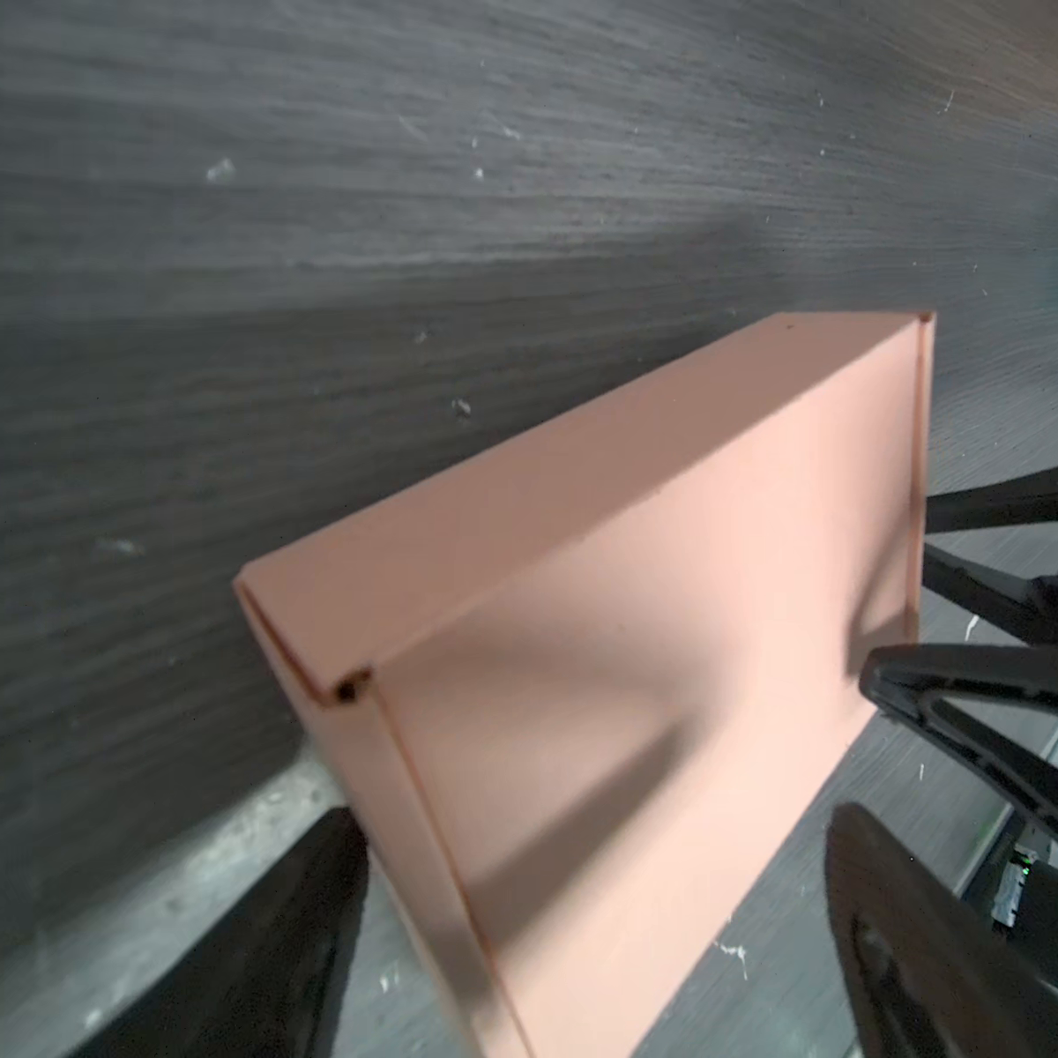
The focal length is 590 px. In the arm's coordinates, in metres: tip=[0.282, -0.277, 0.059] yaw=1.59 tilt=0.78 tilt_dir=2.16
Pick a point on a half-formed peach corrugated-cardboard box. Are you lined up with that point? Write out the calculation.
Half-formed peach corrugated-cardboard box: pixel (565, 644)
Spot straight below the gripper: (580, 843)
Error right in the picture ≈ -0.005 m
Error up in the picture ≈ 0.032 m
Picture right, in the arm's axes = (cos(yaw), sin(yaw)) = (cos(1.59), sin(1.59)) = (-0.019, 1.000)
Picture up, in the arm's axes = (-sin(yaw), cos(yaw)) = (-1.000, -0.019)
Move = error right × picture right + error up × picture up = -0.005 × (-0.019, 1.000) + 0.032 × (-1.000, -0.019) = (-0.032, -0.006) m
Goal = tip + move = (0.282, -0.277) + (-0.032, -0.006) = (0.250, -0.283) m
Length of the move = √((-0.032)² + (-0.006)²) = 0.033 m
Lined up (within 0.02 m)? 0.033 ≥ 0.02, so no
